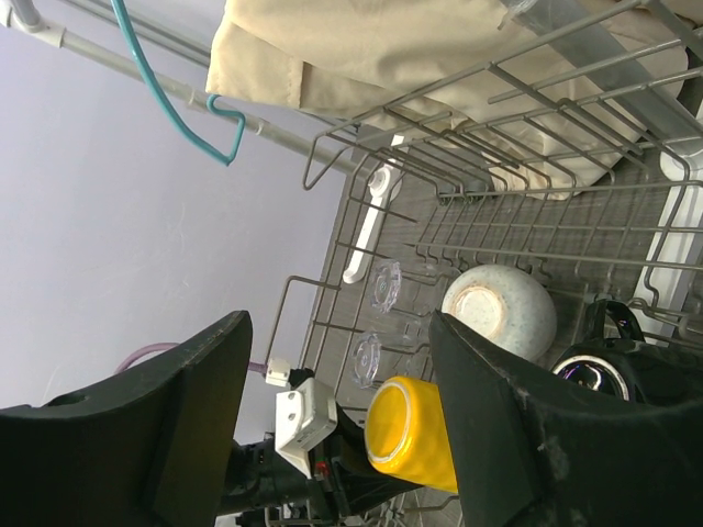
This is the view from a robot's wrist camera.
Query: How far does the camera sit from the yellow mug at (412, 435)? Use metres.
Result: Approximately 0.338 m
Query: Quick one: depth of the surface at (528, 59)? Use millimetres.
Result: Approximately 262 mm
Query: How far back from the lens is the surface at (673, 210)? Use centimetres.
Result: Approximately 34.3 cm
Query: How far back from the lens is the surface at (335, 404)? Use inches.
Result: Approximately 14.3 in
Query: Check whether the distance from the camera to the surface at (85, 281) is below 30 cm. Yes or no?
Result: No
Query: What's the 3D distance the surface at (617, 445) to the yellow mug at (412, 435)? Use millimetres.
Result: Approximately 311 mm
